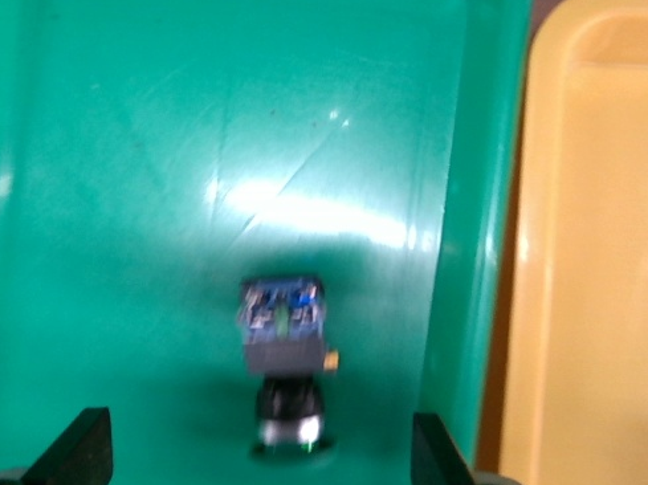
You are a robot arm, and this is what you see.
When the button seen at (286, 362) and the yellow tray seen at (615, 249) are compared, the object farther from the robot's fingertips is the yellow tray.
direction to move the yellow tray seen at (615, 249) to reach the green tray seen at (137, 117), left or right: left
Vertical direction of the green tray seen at (137, 117) from the button seen at (286, 362) in the frame: up
